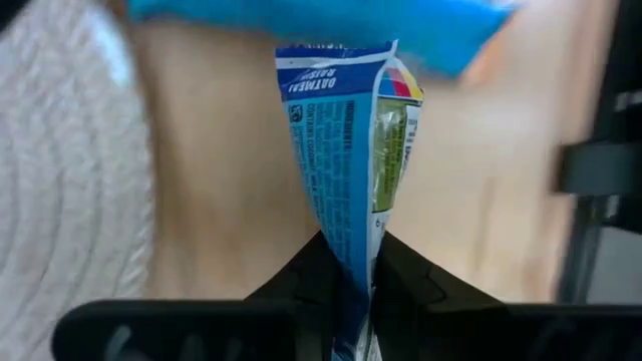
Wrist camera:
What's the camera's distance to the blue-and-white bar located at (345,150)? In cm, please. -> 6.9 cm
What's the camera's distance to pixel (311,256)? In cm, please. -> 8.0 cm
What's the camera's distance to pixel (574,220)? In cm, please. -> 16.8 cm
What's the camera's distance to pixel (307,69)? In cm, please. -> 7.6 cm
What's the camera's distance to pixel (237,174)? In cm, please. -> 10.7 cm
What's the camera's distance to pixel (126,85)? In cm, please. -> 8.2 cm
